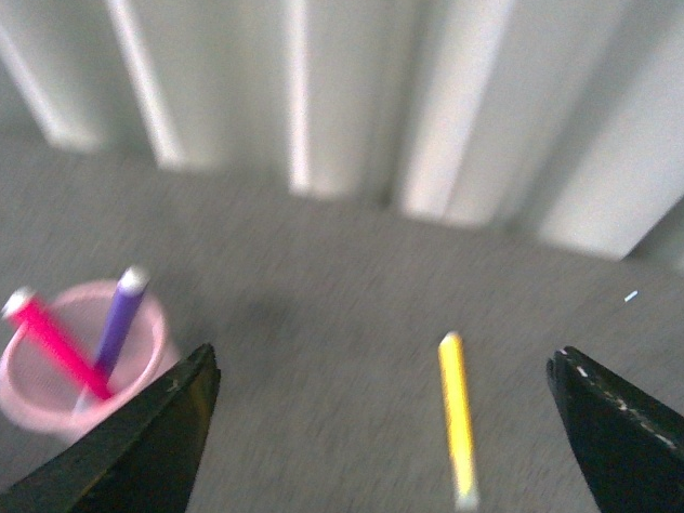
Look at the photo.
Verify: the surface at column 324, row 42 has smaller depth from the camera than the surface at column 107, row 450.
No

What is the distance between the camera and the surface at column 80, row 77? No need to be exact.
Approximately 482 millimetres

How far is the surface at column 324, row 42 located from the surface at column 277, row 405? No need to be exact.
Approximately 303 millimetres

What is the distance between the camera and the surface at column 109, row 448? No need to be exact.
Approximately 65 millimetres

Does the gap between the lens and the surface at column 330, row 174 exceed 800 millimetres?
No

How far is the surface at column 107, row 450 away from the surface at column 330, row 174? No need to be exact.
Approximately 441 millimetres

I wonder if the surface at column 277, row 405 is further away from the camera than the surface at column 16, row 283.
No

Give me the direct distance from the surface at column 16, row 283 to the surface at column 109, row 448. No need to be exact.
Approximately 426 millimetres

